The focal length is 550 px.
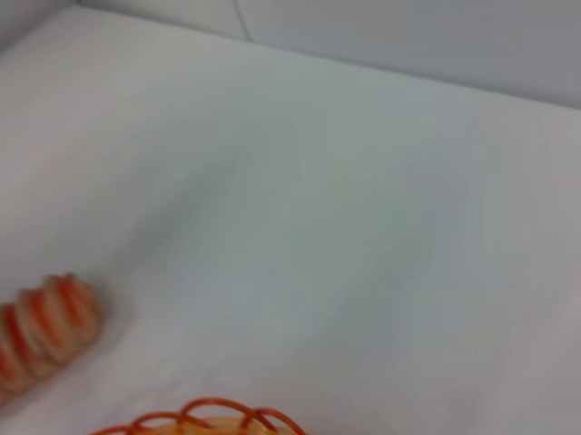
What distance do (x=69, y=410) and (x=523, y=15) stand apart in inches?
14.89

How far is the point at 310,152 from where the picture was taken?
434 millimetres

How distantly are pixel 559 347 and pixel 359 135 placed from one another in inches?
8.47

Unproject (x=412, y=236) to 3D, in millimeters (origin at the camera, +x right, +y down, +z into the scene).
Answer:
(74, 12, 350)

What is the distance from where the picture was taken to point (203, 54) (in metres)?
0.59

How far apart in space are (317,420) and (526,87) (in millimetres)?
268

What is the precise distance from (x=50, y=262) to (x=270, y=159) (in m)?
0.20

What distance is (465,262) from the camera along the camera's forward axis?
0.33 meters

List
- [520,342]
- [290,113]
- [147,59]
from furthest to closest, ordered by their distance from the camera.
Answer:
[147,59] > [290,113] > [520,342]

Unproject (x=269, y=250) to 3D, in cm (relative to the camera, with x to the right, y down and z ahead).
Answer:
(-1.9, 2.2, 38.1)

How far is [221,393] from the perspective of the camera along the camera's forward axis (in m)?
0.32

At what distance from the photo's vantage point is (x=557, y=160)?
352mm

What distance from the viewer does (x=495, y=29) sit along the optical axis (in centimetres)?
37.0

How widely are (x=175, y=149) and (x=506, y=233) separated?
0.29 meters

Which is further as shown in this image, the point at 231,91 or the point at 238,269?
the point at 231,91

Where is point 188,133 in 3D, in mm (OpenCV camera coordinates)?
(-99, -78, 505)

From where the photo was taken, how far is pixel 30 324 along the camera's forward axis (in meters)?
0.36

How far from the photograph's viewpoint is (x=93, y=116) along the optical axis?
58.1 centimetres

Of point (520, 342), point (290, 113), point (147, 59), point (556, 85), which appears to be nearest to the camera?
point (520, 342)

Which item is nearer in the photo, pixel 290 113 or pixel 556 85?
pixel 556 85

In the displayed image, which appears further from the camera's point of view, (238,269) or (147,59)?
(147,59)

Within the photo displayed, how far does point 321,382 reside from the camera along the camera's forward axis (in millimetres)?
305

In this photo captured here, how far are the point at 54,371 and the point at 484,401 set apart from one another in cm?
27.0
